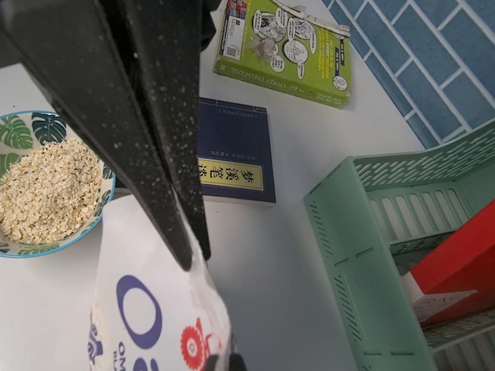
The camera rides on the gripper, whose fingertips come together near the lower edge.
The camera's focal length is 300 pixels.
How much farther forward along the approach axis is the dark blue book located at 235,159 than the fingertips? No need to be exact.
about 0.28 m
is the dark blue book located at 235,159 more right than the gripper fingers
yes
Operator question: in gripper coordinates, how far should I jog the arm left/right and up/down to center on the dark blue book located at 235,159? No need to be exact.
right by 0.02 m / down by 0.04 m
